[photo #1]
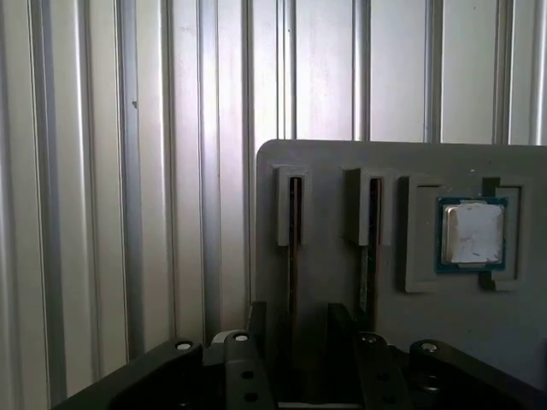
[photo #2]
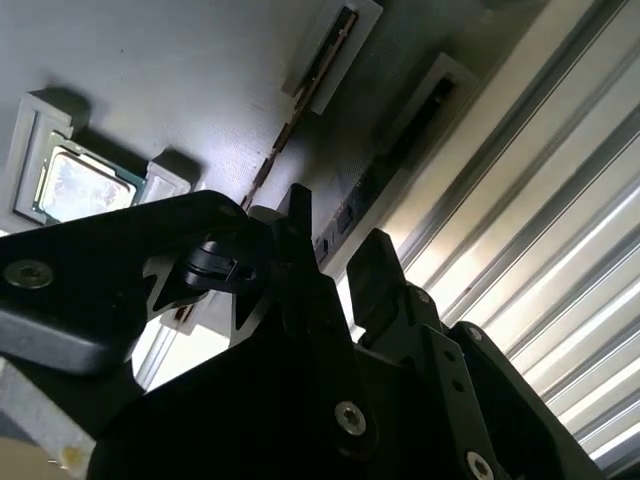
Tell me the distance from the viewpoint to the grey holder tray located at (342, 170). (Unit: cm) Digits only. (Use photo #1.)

16.6

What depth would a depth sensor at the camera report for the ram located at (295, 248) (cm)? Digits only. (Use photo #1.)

15.8

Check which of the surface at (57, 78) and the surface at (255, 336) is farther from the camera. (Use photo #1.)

surface at (57, 78)

